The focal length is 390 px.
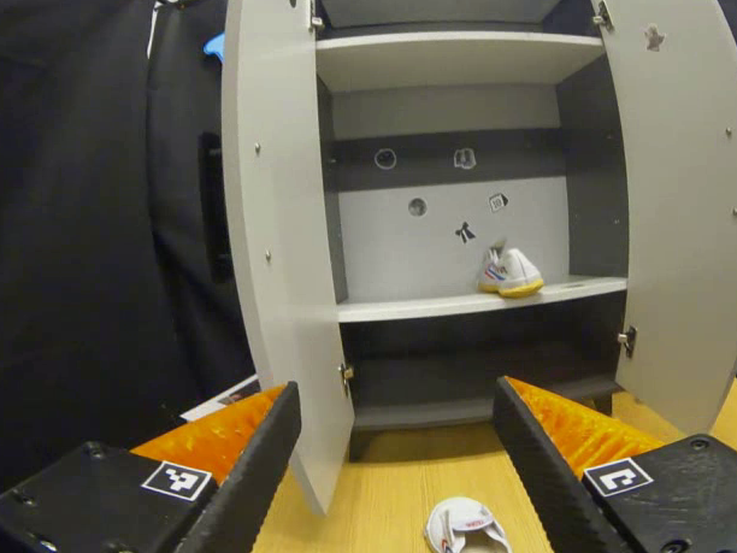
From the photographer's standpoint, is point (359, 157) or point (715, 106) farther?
point (359, 157)

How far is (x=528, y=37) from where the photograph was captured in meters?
0.425

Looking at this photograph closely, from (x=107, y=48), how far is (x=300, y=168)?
0.854m

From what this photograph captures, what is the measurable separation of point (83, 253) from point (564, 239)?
1.076 meters

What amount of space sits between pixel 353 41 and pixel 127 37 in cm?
79.4

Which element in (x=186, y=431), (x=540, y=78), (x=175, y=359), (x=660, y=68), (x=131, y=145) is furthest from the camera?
(x=175, y=359)

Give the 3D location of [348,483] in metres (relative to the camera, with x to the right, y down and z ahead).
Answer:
(-0.040, 0.381, 0.536)

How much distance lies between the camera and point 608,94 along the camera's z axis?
0.453 m

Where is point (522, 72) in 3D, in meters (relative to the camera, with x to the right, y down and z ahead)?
(0.281, -0.420, 0.573)

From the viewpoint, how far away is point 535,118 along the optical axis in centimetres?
67.4

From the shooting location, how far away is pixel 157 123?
0.876m

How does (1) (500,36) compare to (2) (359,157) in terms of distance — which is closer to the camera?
(1) (500,36)

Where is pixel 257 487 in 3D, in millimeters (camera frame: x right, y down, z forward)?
(-36, 76, 100)

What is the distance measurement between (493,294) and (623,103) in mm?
381

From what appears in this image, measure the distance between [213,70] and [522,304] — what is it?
3.316 feet

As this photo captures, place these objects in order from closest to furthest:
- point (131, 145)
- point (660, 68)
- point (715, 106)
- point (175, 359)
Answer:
point (715, 106), point (660, 68), point (131, 145), point (175, 359)

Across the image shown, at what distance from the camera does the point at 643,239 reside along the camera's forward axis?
0.427m

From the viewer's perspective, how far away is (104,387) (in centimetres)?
73.8

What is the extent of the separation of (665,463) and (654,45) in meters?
0.507

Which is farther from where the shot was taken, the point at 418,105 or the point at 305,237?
the point at 418,105

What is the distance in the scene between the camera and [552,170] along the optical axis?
69.9 centimetres

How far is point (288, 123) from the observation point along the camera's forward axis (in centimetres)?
35.2

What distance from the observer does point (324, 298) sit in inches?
17.84
